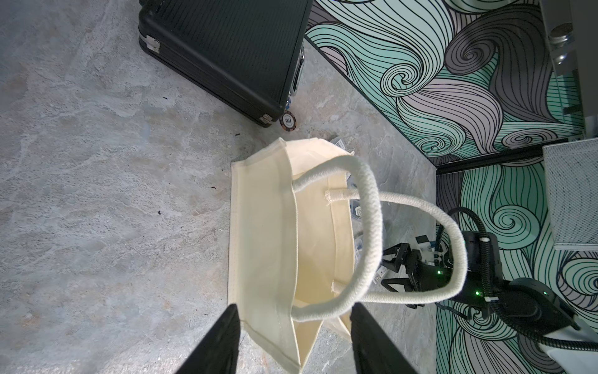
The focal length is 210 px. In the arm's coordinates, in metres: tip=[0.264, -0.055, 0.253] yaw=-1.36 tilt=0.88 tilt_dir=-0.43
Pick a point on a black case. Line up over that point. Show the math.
Black case: pixel (231, 43)
Spot straight below the gripper: (192, 260)
Error right in the image ≈ 0.018 m
Error up in the image ≈ 0.296 m
Image right, in the arm's axes = (cos(yaw), sin(yaw)) = (cos(-1.36), sin(-1.36)) = (0.209, -0.978)
Image up, in the arm's axes = (-sin(yaw), cos(yaw)) = (0.978, 0.209)
Move = error right × image right + error up × image up = 0.018 × (0.209, -0.978) + 0.296 × (0.978, 0.209) = (0.293, 0.044) m
Target = tip + move = (0.264, -0.055) + (0.293, 0.044) = (0.557, -0.011) m
Distance to move = √(0.293² + 0.044²) = 0.296 m
Lined up to begin with (within 0.02 m)? 0.296 ≥ 0.02, so no
